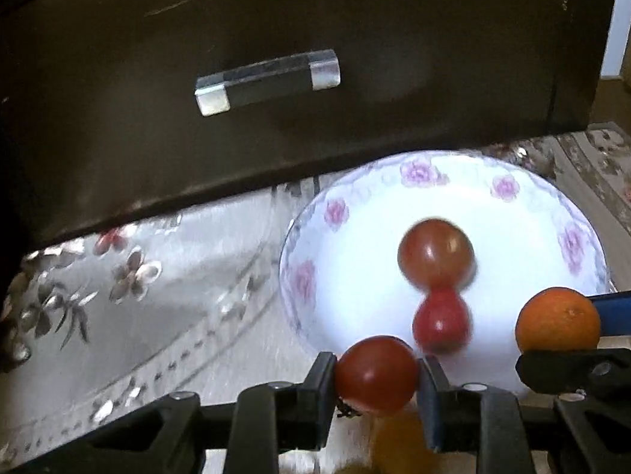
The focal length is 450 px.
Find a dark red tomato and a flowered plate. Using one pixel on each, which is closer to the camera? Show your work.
Dark red tomato: pixel (376, 374), depth ≈ 14.2 cm
Flowered plate: pixel (586, 234), depth ≈ 24.4 cm
Depths: 14.2 < 24.4
Answer: dark red tomato
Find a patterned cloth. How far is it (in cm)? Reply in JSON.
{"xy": [135, 324], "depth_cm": 25.7}
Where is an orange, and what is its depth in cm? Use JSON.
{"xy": [557, 320], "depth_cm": 16.0}
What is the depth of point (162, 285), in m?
0.276
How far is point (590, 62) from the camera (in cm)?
32.0
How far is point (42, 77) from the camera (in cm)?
21.1
